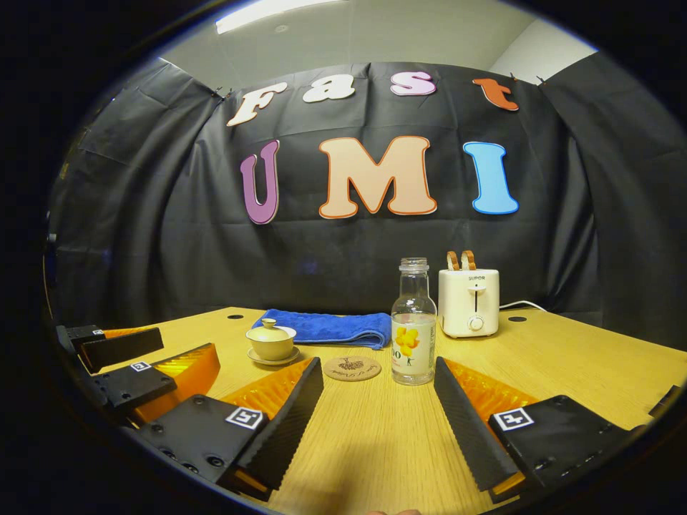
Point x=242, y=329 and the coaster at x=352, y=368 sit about 359 mm from each other.
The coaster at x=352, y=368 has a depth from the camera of 341 mm.
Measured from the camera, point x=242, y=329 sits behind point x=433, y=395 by 317 mm.
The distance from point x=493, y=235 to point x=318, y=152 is 699 mm.
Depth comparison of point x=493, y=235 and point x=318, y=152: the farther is point x=318, y=152.
